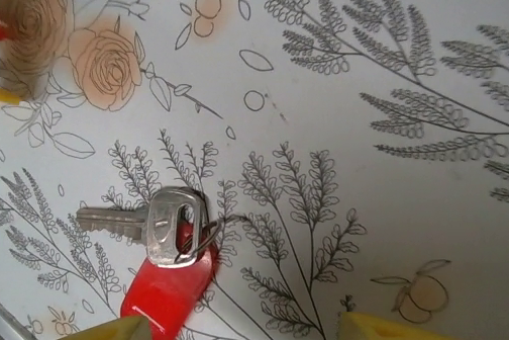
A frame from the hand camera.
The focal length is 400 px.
Q1. Would the fingers be to the right of the silver key near (160, 226) in this picture?
A: No B: Yes
A1. B: Yes

Q2. Would driving the gripper straight ahead bring it within 1.6 cm of the red-headed key near (165, 288)?
A: Yes B: No
A2. B: No

Q3. In the image, should the silver key near (160, 226) move up or down to reach the red-headed key near (165, 288)?
A: up B: down
A3. B: down

